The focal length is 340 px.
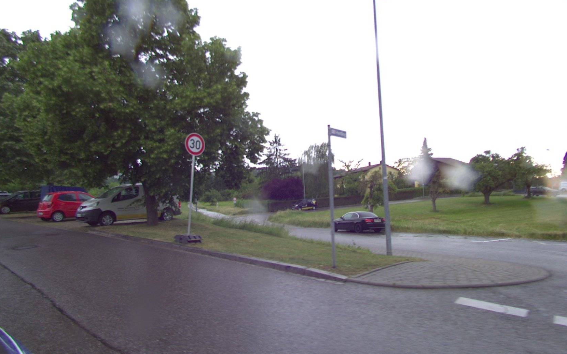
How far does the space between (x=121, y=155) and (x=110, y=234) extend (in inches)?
111

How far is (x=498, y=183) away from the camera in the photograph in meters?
44.4

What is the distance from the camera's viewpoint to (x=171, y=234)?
1178 cm

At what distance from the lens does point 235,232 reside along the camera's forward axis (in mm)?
12674

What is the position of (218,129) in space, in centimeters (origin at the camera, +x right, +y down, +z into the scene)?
(-214, -151, 1132)

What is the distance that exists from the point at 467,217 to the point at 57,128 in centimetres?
3632

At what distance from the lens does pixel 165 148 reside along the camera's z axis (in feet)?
34.0

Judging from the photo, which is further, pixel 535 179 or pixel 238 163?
pixel 535 179

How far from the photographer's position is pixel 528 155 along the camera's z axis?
43.4 metres

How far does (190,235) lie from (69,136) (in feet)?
17.1

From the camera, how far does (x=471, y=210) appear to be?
40322 mm

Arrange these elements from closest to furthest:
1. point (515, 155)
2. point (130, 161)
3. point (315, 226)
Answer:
point (130, 161) < point (315, 226) < point (515, 155)

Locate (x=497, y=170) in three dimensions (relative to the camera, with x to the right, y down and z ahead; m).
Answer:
(26.47, -0.77, 41.63)

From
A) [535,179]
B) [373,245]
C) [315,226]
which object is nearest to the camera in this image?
[373,245]

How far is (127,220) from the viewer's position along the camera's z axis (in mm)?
15141

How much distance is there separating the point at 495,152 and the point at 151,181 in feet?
155

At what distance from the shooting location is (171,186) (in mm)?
13894

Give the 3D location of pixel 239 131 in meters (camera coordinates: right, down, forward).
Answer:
(-1.58, -1.60, 12.37)

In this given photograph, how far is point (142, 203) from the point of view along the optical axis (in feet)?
51.3

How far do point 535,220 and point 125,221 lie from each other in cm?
3344

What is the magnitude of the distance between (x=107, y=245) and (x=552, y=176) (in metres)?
56.6

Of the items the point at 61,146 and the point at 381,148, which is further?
the point at 61,146

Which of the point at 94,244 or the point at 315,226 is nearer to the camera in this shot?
the point at 94,244
